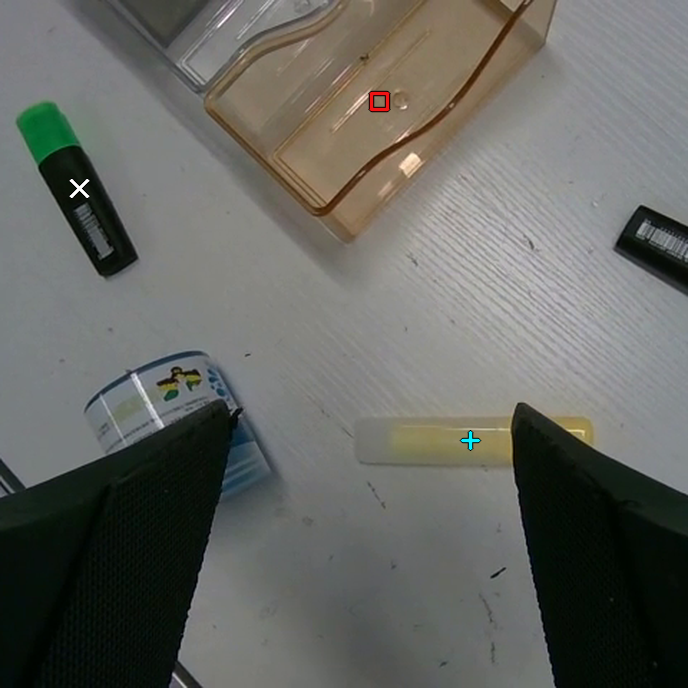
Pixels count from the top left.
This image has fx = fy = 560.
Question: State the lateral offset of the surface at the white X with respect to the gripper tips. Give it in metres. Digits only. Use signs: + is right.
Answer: -0.171

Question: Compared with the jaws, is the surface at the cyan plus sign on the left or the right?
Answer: right

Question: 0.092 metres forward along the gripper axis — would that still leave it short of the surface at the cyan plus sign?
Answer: no

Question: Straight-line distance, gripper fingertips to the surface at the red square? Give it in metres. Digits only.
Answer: 0.221

